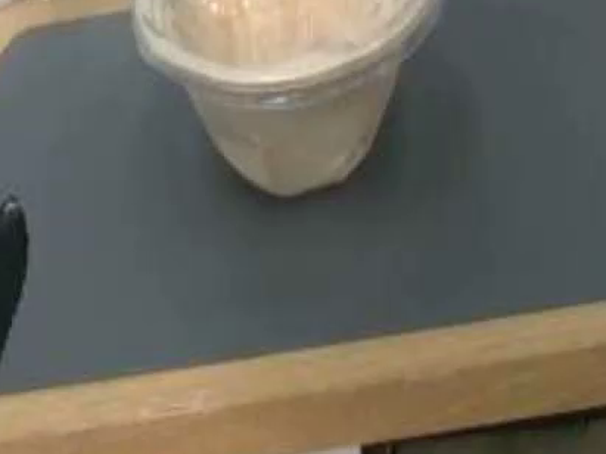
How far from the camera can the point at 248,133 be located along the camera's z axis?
0.948 feet

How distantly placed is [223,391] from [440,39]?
0.874 ft

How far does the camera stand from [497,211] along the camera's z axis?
0.291 m

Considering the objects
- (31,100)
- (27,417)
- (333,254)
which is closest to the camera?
(27,417)

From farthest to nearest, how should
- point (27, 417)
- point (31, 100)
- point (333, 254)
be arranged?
point (31, 100) > point (333, 254) > point (27, 417)

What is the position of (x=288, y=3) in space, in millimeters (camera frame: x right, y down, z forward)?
(-9, -96, 404)

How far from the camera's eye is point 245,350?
0.245 meters

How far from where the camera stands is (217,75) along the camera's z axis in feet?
0.864

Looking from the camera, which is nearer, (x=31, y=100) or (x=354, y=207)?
(x=354, y=207)

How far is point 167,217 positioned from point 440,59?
18.3 centimetres

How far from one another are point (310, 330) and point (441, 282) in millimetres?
50

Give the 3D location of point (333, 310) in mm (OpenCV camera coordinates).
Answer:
(10, 21, 256)

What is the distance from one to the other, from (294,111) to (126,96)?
0.195 meters

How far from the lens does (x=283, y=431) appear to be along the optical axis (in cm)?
22.8

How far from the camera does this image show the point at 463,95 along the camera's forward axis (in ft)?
1.237

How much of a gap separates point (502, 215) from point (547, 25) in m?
0.181

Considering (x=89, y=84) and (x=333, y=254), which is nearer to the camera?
(x=333, y=254)

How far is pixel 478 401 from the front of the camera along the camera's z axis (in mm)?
230

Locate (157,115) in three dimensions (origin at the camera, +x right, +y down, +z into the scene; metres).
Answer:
(-0.085, -0.048, 0.409)

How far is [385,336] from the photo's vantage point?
0.243 meters

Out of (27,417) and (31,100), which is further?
(31,100)

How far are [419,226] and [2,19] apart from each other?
47.1cm

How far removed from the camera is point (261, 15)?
40.4 centimetres
